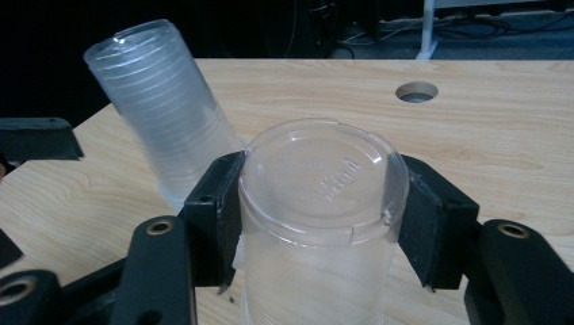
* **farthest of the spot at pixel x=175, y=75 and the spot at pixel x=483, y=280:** the spot at pixel x=175, y=75
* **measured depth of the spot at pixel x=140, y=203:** 13.3 inches
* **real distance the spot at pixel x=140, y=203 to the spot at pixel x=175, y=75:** 9.1 inches
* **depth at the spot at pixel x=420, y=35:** 70.7 inches
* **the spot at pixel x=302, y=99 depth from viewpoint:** 16.7 inches
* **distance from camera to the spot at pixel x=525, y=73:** 13.6 inches
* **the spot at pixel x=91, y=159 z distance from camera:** 17.3 inches
